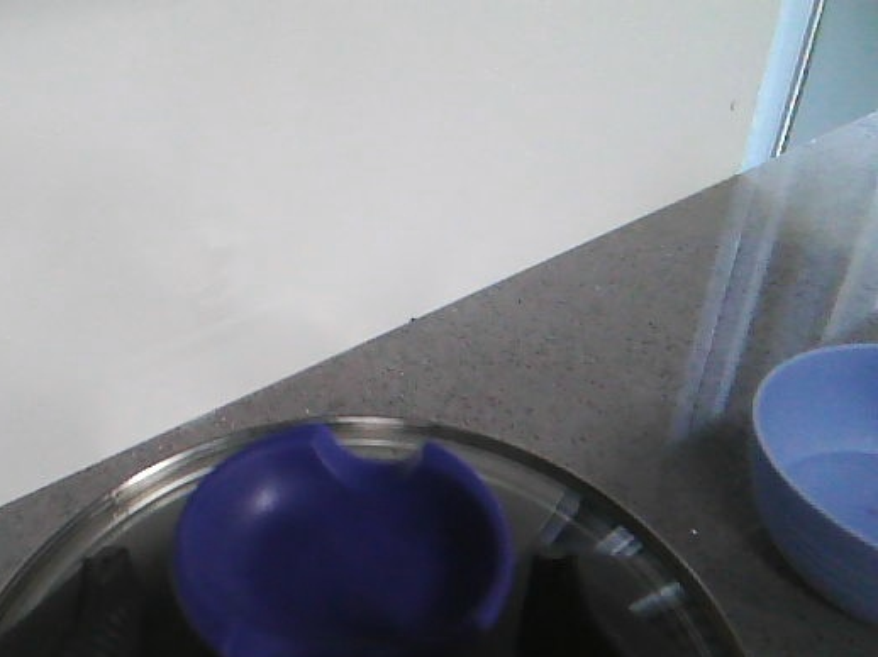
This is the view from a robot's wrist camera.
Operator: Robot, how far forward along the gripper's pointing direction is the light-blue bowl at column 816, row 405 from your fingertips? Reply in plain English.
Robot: The forward offset of the light-blue bowl at column 816, row 405 from the gripper's fingertips along the gripper's pointing direction is 10.9 inches.
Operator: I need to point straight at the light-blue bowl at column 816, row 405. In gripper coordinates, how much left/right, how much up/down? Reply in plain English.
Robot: The alignment correction needed for the light-blue bowl at column 816, row 405 in the end effector's frame is 9.3 inches to the right and 3.4 inches down.
